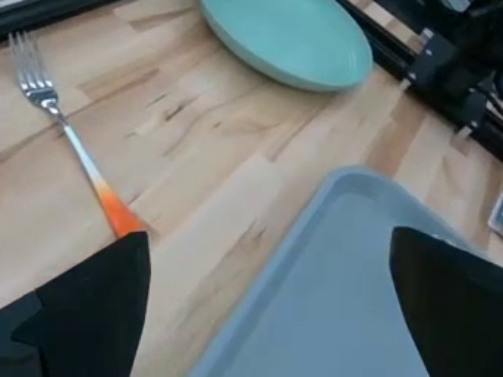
Q: How far away is the fork from the hand's fingertips?
A: 0.352 m
